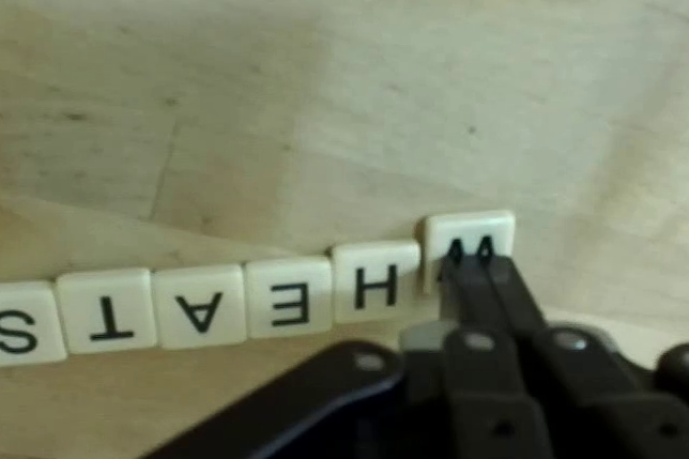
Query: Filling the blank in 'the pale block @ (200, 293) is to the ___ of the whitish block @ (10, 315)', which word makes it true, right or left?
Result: Right
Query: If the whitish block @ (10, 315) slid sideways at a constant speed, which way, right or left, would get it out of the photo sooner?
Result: Left
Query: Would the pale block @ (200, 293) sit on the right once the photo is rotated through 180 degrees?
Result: Yes
